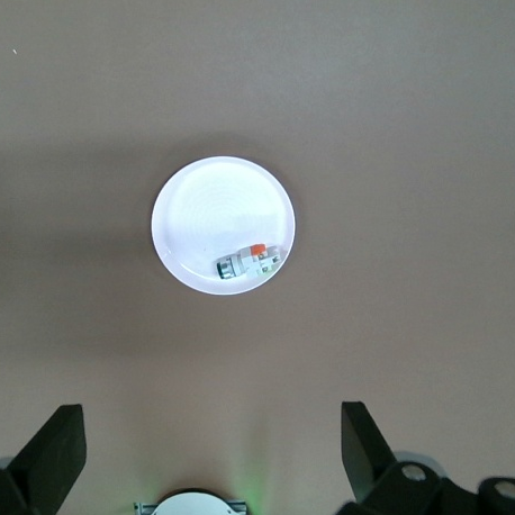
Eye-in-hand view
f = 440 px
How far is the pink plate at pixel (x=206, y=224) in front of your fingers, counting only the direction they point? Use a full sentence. The pink plate at pixel (x=206, y=224) lies ahead of the gripper tips, along the gripper axis, by 41.9 centimetres.
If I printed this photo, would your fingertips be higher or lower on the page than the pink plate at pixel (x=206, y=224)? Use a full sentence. The fingertips are lower in the photo.
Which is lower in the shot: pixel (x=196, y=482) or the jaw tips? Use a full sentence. In the shot, pixel (x=196, y=482) appears lower than the jaw tips.
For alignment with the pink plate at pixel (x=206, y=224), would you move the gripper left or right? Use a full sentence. Relative to the gripper, the pink plate at pixel (x=206, y=224) is on the left.
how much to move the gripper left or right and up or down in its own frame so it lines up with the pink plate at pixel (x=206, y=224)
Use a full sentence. The in-plane displacement from the gripper axis to the pink plate at pixel (x=206, y=224) amounts to 3.2 centimetres to the left and 4.9 centimetres up.
